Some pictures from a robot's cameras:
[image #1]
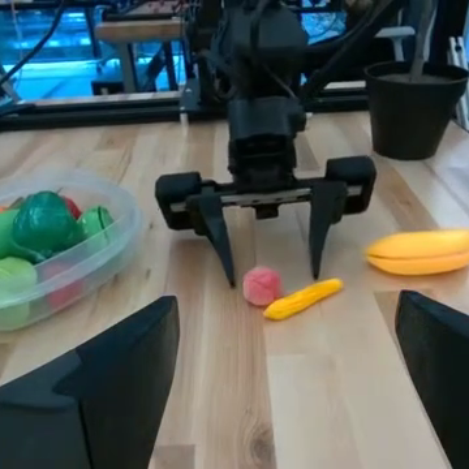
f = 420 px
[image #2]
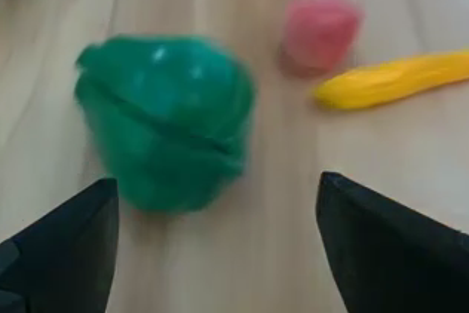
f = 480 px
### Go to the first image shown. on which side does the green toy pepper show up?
left

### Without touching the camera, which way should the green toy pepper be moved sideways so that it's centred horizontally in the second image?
right

